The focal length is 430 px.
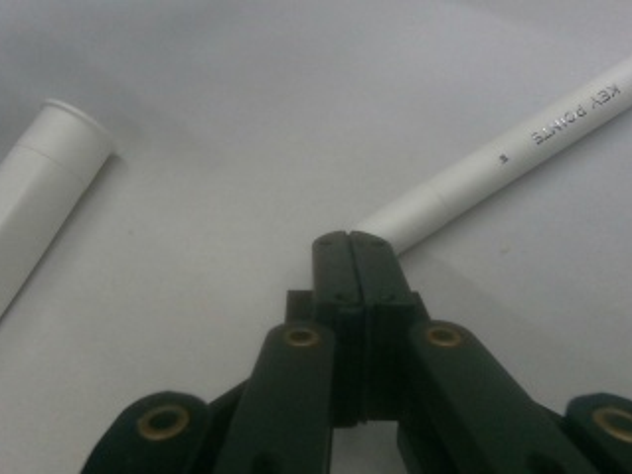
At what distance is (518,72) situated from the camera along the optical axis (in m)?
0.14

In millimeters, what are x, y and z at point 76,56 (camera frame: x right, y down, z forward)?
(-110, -83, 194)

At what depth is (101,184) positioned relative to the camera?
5.98 inches

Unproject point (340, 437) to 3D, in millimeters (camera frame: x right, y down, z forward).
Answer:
(5, 44, 93)

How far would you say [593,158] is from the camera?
12.2 cm

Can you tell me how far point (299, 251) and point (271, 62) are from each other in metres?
0.08

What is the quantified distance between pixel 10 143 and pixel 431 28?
17.3cm

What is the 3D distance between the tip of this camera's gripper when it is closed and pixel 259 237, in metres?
0.03

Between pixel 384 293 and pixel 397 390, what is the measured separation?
0.056ft

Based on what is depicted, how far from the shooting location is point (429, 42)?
15.6 centimetres

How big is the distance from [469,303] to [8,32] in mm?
253

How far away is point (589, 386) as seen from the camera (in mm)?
96

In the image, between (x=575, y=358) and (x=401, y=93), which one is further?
(x=401, y=93)

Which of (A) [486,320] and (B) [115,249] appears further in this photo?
(B) [115,249]

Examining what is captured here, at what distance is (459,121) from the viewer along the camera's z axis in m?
0.14

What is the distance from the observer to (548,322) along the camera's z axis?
0.340 ft

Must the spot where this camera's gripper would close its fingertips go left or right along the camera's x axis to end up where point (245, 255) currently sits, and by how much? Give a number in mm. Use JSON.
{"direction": "left", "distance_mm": 28}

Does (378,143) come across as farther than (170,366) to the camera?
Yes

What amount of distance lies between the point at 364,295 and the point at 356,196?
0.06 m

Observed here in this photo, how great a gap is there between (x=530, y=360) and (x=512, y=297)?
0.051 ft

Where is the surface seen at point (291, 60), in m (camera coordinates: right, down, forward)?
(-0.010, -0.068, 0.165)

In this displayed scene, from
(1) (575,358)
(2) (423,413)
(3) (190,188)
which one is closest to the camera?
(2) (423,413)

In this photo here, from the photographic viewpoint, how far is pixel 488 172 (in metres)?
0.12

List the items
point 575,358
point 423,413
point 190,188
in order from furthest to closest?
1. point 190,188
2. point 575,358
3. point 423,413

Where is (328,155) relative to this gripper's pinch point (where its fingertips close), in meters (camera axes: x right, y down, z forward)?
(-0.003, -0.035, 0.027)

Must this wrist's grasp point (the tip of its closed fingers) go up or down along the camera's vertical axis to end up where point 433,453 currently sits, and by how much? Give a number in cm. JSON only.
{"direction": "down", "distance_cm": 2.3}

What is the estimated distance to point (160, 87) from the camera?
0.564 ft
